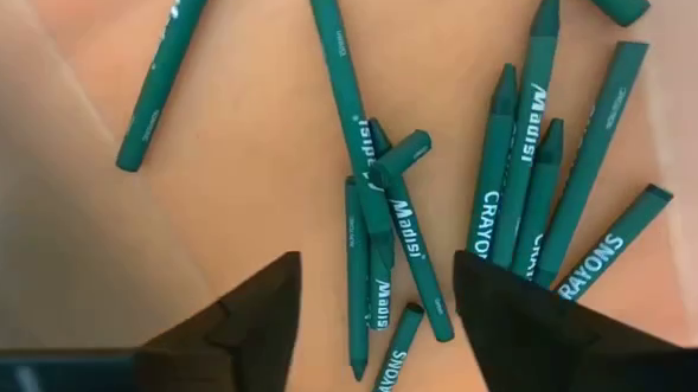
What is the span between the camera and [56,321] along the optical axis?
0.388 ft

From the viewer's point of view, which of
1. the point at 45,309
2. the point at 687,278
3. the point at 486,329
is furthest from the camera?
the point at 687,278

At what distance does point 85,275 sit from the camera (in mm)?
154

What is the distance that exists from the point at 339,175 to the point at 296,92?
0.031m

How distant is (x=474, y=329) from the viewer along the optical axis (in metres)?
0.092

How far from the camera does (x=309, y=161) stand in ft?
0.432

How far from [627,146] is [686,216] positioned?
35 mm

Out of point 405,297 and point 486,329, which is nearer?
point 486,329

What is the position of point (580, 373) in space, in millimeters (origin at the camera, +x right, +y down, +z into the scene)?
(35, 27, 58)

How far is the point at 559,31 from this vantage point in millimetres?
113

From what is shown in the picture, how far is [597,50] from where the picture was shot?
114 millimetres

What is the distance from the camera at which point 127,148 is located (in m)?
0.129

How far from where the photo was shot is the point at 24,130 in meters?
0.134

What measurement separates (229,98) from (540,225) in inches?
4.35

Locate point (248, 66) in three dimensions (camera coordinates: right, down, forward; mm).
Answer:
(-32, -41, 122)

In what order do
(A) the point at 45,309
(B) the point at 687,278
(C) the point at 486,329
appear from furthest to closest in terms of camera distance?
(B) the point at 687,278
(A) the point at 45,309
(C) the point at 486,329

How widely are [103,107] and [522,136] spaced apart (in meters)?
0.137

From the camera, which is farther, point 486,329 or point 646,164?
point 646,164

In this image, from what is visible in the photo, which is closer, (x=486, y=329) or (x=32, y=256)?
(x=486, y=329)

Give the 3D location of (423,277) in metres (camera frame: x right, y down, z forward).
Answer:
(0.026, 0.029, 0.136)

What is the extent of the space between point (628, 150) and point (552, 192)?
2.8cm

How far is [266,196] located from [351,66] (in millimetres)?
54

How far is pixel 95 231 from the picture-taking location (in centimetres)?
14.6
